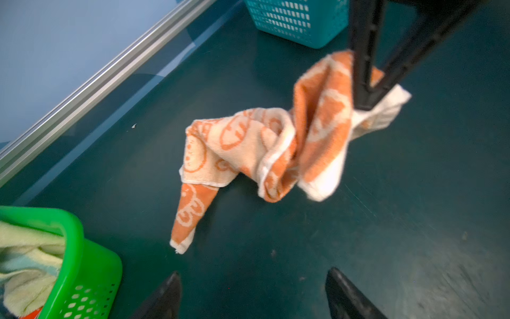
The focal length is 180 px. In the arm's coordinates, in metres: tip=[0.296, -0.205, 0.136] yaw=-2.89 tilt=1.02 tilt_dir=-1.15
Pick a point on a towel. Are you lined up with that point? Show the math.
Towel: at (285, 147)
Going straight down, the gripper lands at: (278, 276)
Error right in the image ≈ 0.025 m
Error up in the image ≈ 0.081 m
Image right, in the arm's axes = (cos(yaw), sin(yaw)) = (cos(-2.89), sin(-2.89)) = (-0.969, -0.249)
Image up, in the arm's axes = (-sin(yaw), cos(yaw)) = (0.249, -0.969)
Move = error right × image right + error up × image up = 0.025 × (-0.969, -0.249) + 0.081 × (0.249, -0.969) = (-0.004, -0.085) m
Goal = tip + move = (0.296, -0.205) + (-0.004, -0.085) = (0.292, -0.290) m
Distance to move = √((-0.004)² + (-0.085)²) = 0.085 m
Lined up (within 0.02 m)? 0.085 ≥ 0.02, so no
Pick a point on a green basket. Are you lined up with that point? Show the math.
Green basket: at (82, 296)
Going straight down, the gripper lands at: (278, 276)
Error right in the image ≈ -0.192 m
Error up in the image ≈ -0.016 m
Image right, in the arm's axes = (cos(yaw), sin(yaw)) = (cos(-2.89), sin(-2.89)) = (-0.969, -0.249)
Image up, in the arm's axes = (-sin(yaw), cos(yaw)) = (0.249, -0.969)
Move = error right × image right + error up × image up = -0.192 × (-0.969, -0.249) + (-0.016) × (0.249, -0.969) = (0.182, 0.063) m
Goal = tip + move = (0.296, -0.205) + (0.182, 0.063) = (0.478, -0.142) m
Distance to move = √(0.182² + 0.063²) = 0.193 m
Lined up (within 0.02 m)? 0.193 ≥ 0.02, so no
